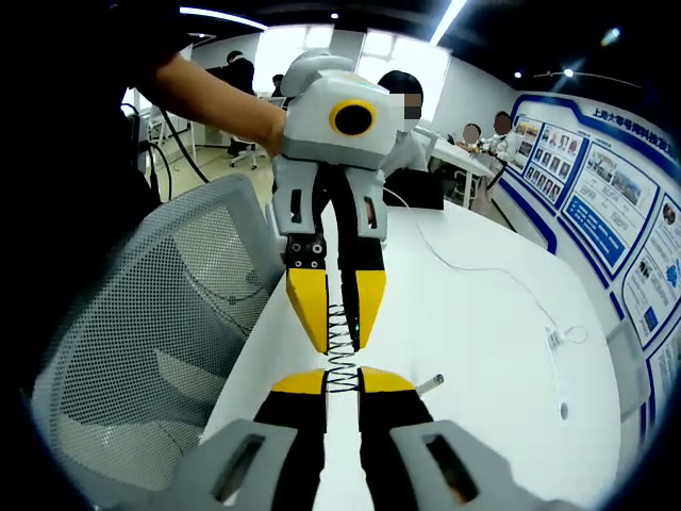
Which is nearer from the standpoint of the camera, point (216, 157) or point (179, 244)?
point (179, 244)

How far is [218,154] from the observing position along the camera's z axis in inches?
106.03

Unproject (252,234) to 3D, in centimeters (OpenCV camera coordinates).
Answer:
(-12.7, -4.0, 29.2)

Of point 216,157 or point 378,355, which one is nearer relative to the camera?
point 378,355

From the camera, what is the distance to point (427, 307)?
34.4cm

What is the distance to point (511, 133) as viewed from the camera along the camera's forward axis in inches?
61.22

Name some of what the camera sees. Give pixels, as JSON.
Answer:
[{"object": "spring", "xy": [338, 345]}, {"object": "mesh chair", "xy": [139, 320]}]

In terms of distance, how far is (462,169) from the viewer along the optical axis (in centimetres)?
194.1

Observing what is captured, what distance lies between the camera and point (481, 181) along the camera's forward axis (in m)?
2.07

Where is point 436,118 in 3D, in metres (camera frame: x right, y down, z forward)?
(1.768, -2.774, 3.370)

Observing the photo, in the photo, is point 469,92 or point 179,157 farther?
point 469,92

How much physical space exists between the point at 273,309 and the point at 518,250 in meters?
0.76

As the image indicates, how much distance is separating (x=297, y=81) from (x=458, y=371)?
36.9 cm

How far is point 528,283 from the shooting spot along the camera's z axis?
466 mm

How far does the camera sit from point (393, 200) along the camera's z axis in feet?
1.87

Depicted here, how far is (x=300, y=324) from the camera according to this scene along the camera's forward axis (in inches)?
11.09

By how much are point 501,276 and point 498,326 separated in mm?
179

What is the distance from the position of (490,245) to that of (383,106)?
602 millimetres
